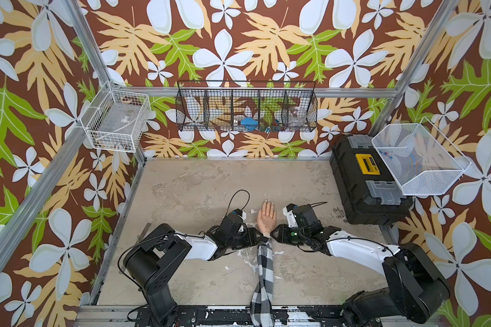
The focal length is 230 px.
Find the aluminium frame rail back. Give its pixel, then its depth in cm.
(161, 91), 93.7 cm
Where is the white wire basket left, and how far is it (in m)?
(115, 120), 0.869 m
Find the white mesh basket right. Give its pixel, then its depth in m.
(420, 160), 0.845 m
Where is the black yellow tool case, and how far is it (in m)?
(369, 194), 0.869 m
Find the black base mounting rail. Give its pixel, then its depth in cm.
(171, 319), 65.8 cm
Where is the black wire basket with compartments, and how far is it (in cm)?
(225, 106), 100.2 cm
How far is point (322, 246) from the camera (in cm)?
65.7
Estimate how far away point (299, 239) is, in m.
0.762
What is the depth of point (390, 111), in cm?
101.2
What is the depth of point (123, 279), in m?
0.853
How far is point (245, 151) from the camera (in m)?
1.242
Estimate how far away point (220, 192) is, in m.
1.094
